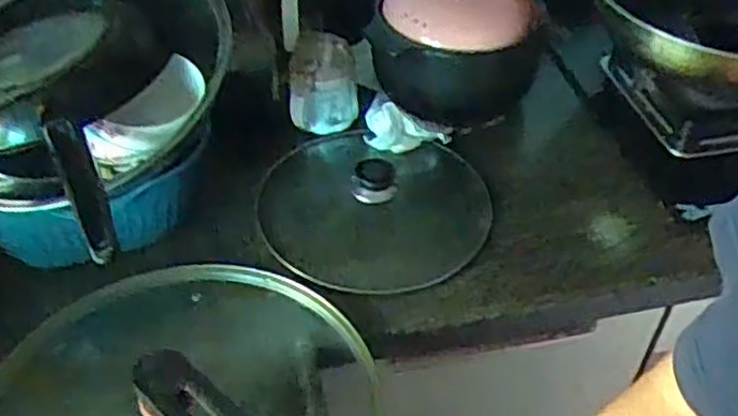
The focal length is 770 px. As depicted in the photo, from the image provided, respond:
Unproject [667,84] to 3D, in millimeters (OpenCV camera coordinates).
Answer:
(380, -158, 973)

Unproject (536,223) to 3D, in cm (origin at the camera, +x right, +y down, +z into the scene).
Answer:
(18.8, 1.7, 85.7)

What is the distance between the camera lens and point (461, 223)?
0.85 metres

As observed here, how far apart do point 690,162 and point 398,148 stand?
36.8 cm

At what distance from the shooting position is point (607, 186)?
912 mm

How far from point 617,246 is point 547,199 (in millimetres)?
94

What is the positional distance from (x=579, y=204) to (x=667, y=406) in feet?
1.84

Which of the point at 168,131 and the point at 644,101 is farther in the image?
the point at 644,101

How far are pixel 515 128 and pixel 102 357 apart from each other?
58.4 cm

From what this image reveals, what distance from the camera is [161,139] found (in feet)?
2.27

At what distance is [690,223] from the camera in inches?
33.80

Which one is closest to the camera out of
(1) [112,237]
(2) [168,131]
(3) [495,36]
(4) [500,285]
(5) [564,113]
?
(1) [112,237]

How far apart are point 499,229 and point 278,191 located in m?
0.25

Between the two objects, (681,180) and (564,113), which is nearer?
(681,180)

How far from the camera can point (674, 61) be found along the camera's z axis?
34.62 inches

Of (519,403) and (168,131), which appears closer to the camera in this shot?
(168,131)

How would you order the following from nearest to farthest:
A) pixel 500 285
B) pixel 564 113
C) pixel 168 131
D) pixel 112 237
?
pixel 112 237 → pixel 168 131 → pixel 500 285 → pixel 564 113

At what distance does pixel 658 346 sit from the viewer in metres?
0.91

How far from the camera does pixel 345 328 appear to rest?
72.6cm

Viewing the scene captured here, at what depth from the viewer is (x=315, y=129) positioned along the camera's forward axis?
35.88 inches

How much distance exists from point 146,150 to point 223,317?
0.584 feet

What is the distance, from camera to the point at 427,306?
0.75 metres

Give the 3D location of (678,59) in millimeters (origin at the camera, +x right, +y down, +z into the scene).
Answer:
(349, -168, 864)
